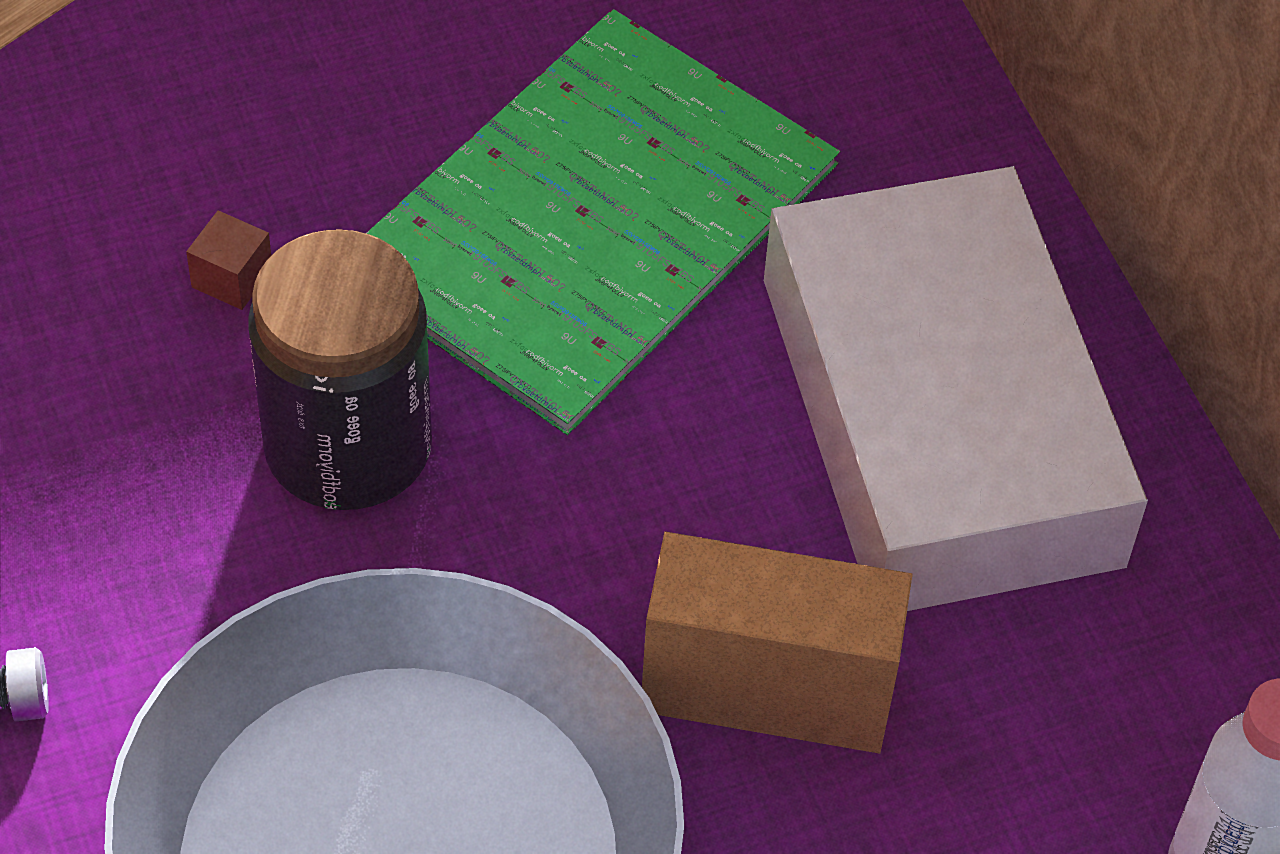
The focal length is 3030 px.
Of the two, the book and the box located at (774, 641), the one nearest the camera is the box.
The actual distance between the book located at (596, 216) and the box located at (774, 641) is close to 0.30 m.
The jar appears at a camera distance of 1.30 m.
